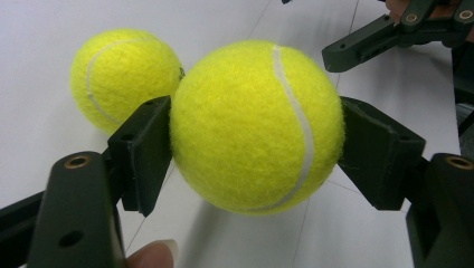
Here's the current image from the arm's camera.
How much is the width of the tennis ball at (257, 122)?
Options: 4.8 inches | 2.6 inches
2.6 inches
